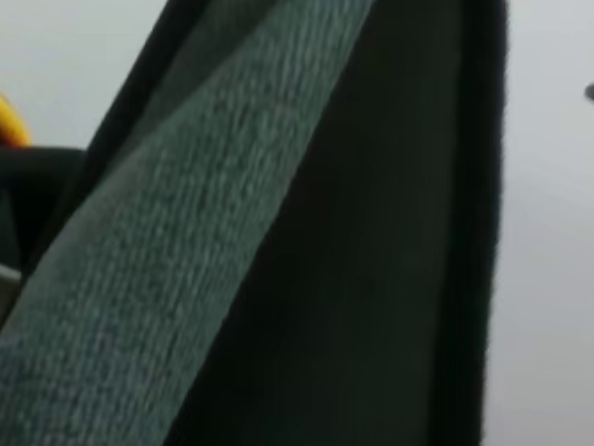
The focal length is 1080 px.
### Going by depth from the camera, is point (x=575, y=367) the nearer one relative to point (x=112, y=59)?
No

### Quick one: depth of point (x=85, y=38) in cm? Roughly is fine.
That's 63 cm.

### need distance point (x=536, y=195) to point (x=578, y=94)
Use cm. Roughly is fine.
Estimated: 9 cm.

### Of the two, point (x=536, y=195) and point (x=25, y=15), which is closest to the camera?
Point (x=25, y=15) is in front.

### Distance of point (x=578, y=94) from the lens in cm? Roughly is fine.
88 cm or so.

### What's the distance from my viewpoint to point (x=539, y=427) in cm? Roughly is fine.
Point (x=539, y=427) sits about 85 cm away.

